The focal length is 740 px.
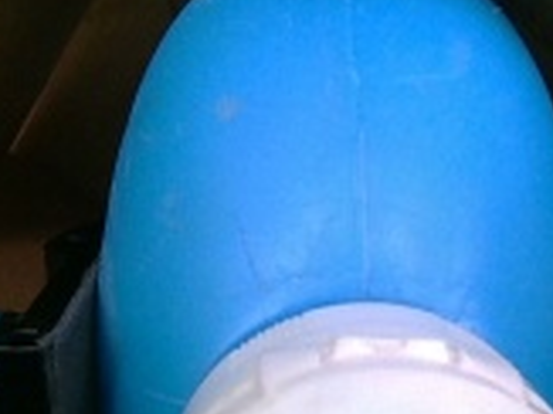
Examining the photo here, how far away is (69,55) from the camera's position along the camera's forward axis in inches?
8.92

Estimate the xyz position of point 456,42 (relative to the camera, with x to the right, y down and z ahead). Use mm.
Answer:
(21, -20, 90)

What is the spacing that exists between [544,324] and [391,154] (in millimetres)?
26

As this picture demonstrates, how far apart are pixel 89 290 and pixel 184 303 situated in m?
0.018

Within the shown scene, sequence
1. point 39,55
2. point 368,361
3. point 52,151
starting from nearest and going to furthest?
point 368,361 → point 39,55 → point 52,151

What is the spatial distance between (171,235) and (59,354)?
0.060 ft

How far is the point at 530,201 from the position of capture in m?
0.087

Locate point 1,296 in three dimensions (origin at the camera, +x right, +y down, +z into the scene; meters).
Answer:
(-0.058, 0.019, 0.154)

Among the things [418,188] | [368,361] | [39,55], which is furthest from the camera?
[39,55]

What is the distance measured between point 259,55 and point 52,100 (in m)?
0.156

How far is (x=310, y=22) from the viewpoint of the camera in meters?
0.090

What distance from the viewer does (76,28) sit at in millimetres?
225

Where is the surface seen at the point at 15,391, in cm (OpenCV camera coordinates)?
(-2.8, 2.0, 7.7)

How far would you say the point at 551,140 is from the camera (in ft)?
0.304

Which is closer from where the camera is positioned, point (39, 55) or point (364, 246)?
point (364, 246)

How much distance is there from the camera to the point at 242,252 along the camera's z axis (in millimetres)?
80

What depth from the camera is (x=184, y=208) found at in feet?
0.278

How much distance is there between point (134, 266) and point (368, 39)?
0.126ft

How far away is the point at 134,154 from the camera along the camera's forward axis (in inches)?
3.68

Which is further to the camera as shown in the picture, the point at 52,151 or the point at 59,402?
the point at 52,151

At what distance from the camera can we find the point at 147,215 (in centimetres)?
8.8

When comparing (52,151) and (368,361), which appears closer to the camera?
(368,361)
